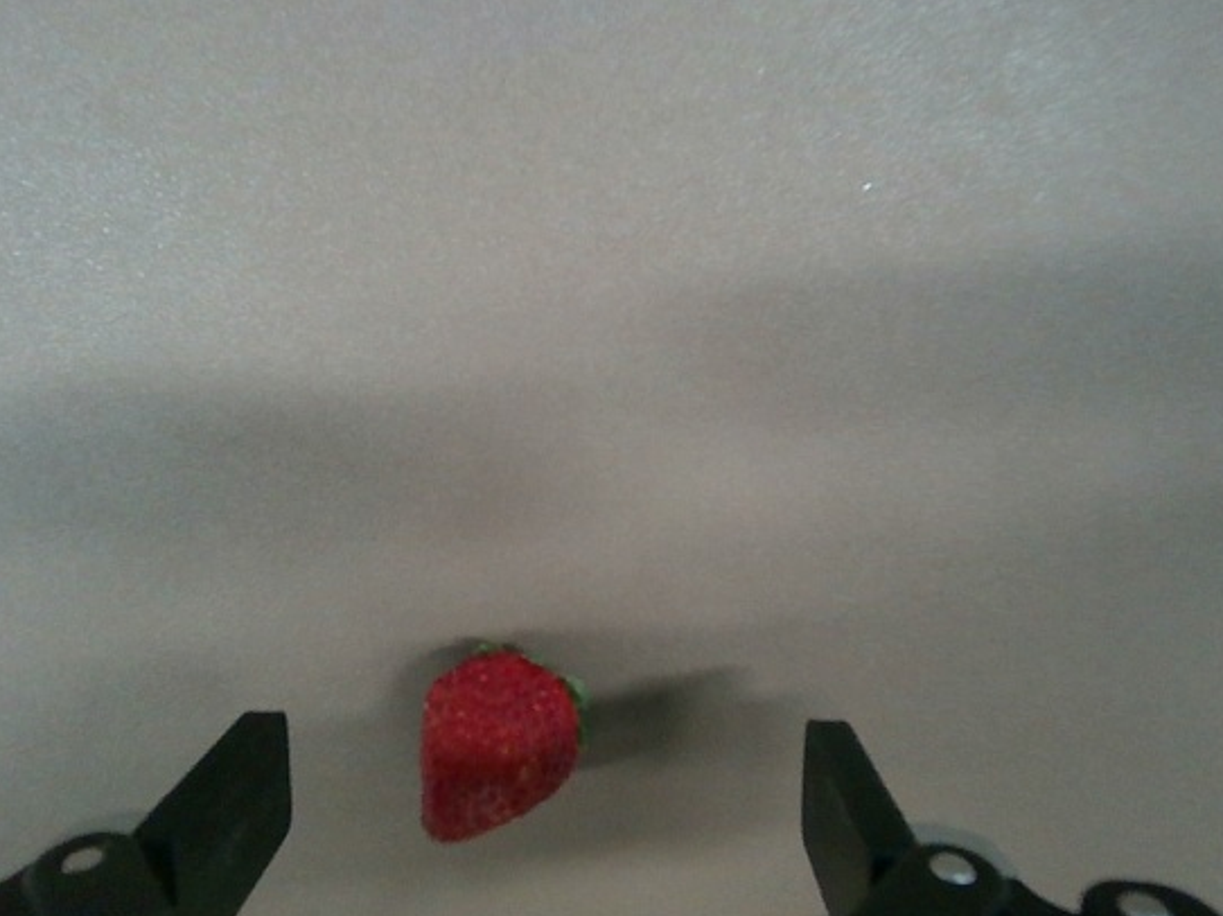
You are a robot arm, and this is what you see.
Prompt: 0.066 m of clearance, enough for the strawberry?
Response: yes

Prompt: please estimate depth for the strawberry
Give it in m.
Response: around 0.164 m

